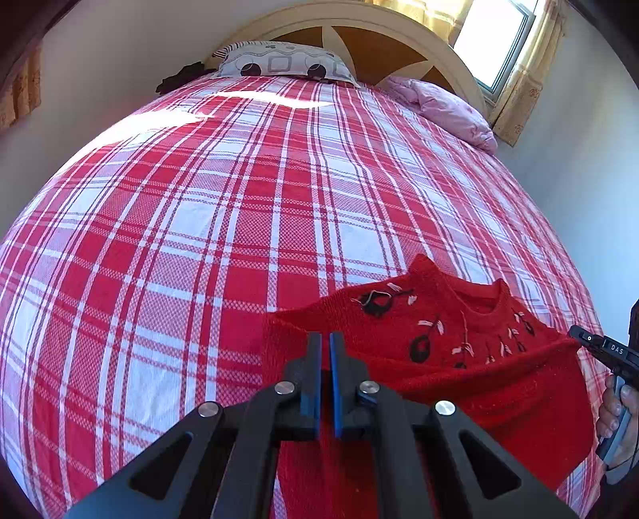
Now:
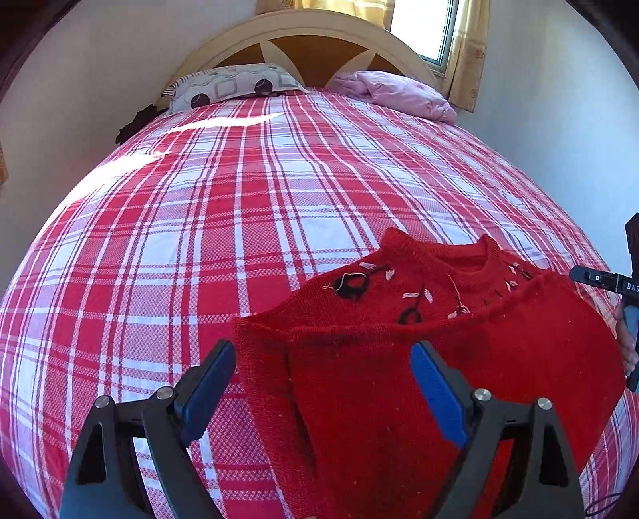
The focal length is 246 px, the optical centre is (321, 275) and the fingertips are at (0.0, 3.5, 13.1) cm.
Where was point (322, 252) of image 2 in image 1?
[354, 262]
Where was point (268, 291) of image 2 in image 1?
[297, 289]
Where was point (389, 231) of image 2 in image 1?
[419, 257]
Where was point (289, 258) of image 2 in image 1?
[322, 261]
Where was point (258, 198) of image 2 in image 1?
[300, 190]
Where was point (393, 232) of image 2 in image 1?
[423, 259]
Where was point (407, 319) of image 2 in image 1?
[418, 345]
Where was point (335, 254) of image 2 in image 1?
[365, 267]
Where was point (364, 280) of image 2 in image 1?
[389, 301]
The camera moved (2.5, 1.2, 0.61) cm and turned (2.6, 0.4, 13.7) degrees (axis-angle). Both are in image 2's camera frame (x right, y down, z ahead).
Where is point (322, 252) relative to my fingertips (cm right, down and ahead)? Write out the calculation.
In image 1: (354, 262)
Lens distortion: small
Corrected for the turn = (354, 262) rotated by (-2.6, -0.4, -13.7) degrees = (350, 266)
Disparity in x = 350 − 322 = 28 px
Pixels from centre = 350 − 321 = 29 px
Depth = (focal length × move right − pixels from centre × move ahead) / disparity = (246 × 2.5 − 29 × 0.61) / 28 = (615 − 17.69) / 28 = 597.31 / 28 = 21.3 cm
Right of the camera = (x − centre x) × depth / focal length = (322 − 321) × 21.3 / 246 = 0.1 cm
Down from the camera = (y − centre y) × depth / focal length = (252 − 275) × 21.3 / 246 = -2.0 cm
From the fingertips = (right, down, depth) − fingertips = (0.1, -2.0, 21.3) − (0.0, 3.5, 13.1) = (0.1, -5.5, 8.2) cm
Is that point where the fingertips would close? no
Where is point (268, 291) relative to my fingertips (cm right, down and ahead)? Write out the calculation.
In image 1: (297, 289)
Lens distortion: small
Corrected for the turn = (297, 289) rotated by (-2.6, -0.4, -13.7) degrees = (301, 306)
Disparity in x = 301 − 268 = 33 px
Pixels from centre = 301 − 321 = -20 px
Depth = (focal length × move right − pixels from centre × move ahead) / disparity = (246 × 2.5 − (-20) × 0.61) / 33 = (615 − (-12.2)) / 33 = 627.2 / 33 = 19.0 cm
Right of the camera = (x − centre x) × depth / focal length = (268 − 321) × 19.0 / 246 = -4.1 cm
Down from the camera = (y − centre y) × depth / focal length = (291 − 275) × 19.0 / 246 = 1.2 cm
From the fingertips = (right, down, depth) − fingertips = (-4.1, 1.2, 19.0) − (0.0, 3.5, 13.1) = (-4.1, -2.3, 5.9) cm
Is that point where the fingertips would close? no
